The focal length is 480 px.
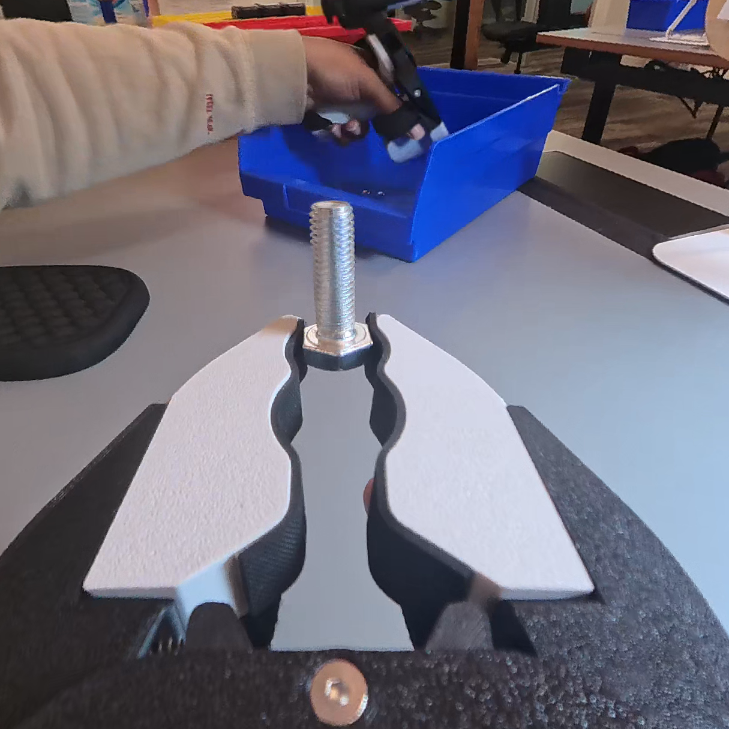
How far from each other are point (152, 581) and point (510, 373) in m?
0.273

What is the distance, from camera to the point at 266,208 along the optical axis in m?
0.484

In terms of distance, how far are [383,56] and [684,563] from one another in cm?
42.1

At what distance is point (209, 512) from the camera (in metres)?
0.073

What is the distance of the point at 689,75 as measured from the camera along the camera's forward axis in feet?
5.402

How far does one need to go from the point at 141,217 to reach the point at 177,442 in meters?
0.499

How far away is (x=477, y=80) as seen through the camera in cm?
56.7

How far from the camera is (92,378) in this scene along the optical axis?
0.304 metres

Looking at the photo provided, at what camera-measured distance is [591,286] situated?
1.279ft

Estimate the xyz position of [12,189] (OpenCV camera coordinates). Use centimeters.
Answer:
(-24.7, -12.4, 32.1)

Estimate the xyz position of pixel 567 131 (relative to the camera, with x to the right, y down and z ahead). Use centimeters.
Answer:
(139.3, -163.6, 340.7)

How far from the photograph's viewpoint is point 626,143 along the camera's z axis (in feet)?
10.444

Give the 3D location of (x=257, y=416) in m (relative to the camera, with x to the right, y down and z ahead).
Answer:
(-0.021, 0.010, 0.091)

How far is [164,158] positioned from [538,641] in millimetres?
407

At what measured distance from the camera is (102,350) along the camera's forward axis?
314 mm

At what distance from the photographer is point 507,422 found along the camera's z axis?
0.093m
